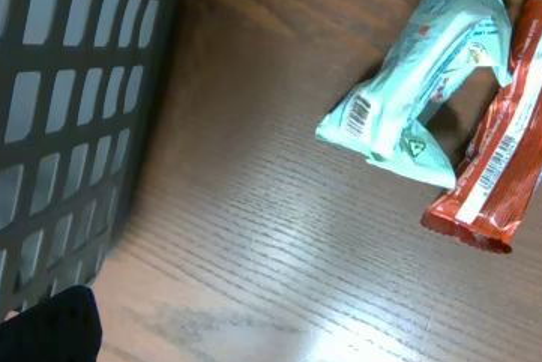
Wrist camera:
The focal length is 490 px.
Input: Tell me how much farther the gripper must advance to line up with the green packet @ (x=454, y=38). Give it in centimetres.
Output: Roughly 16.7 cm ahead of the tips.
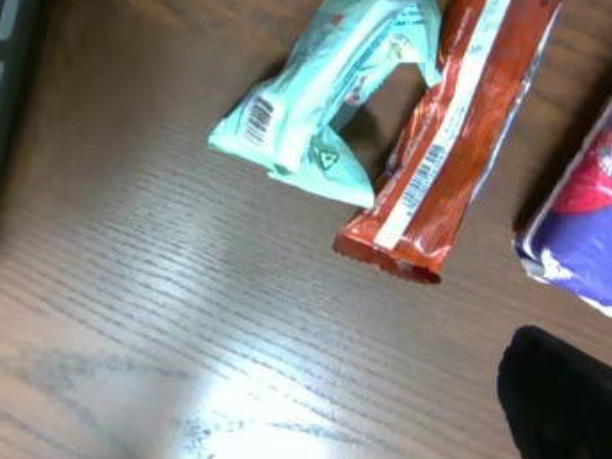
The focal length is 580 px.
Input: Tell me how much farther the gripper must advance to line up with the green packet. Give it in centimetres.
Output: Roughly 16.7 cm ahead of the tips.
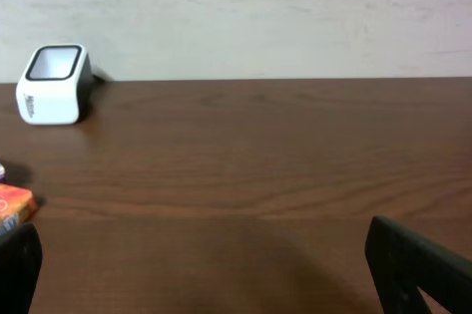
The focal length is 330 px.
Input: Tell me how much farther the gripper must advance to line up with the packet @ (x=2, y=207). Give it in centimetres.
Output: Roughly 16.7 cm ahead of the tips.
